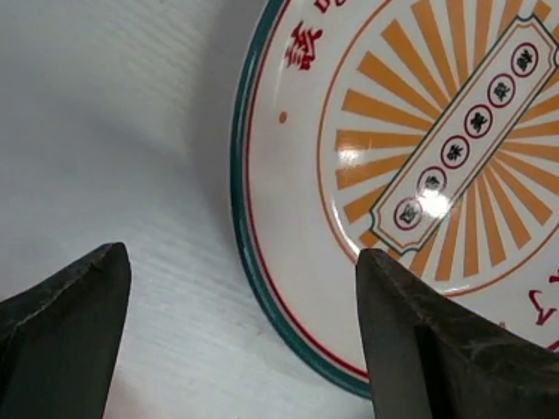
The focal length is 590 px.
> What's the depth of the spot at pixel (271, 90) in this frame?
Looks like 18.1 centimetres.
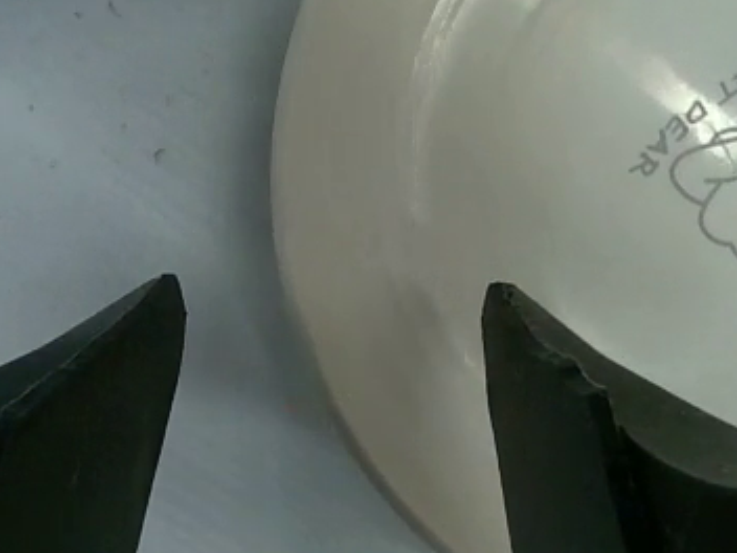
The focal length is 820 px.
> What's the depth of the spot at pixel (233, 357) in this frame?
Looks like 18.6 centimetres.
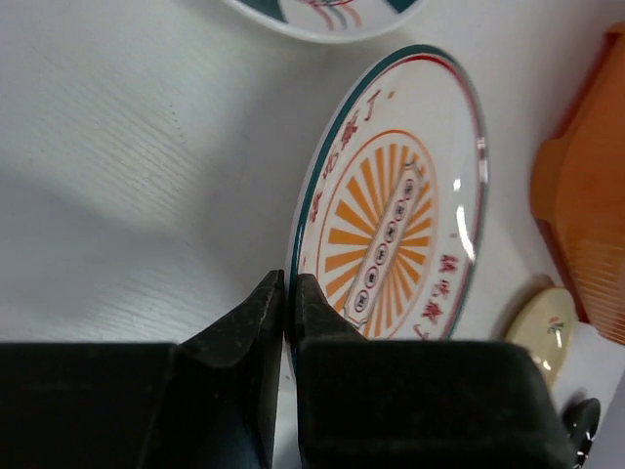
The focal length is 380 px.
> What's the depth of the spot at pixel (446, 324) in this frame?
Looks like 27.4 centimetres.
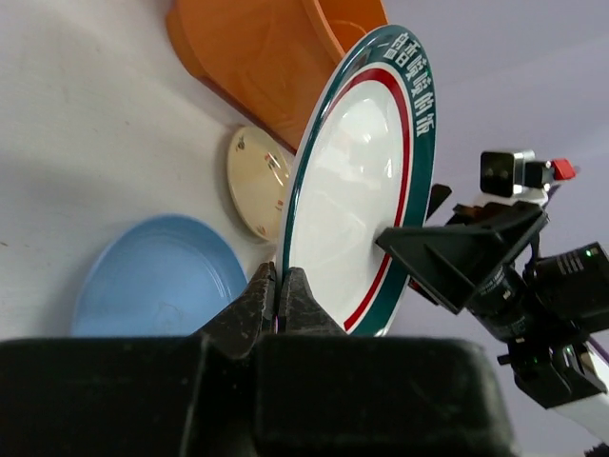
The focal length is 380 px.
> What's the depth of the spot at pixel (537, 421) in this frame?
Looks like 74.5 centimetres.
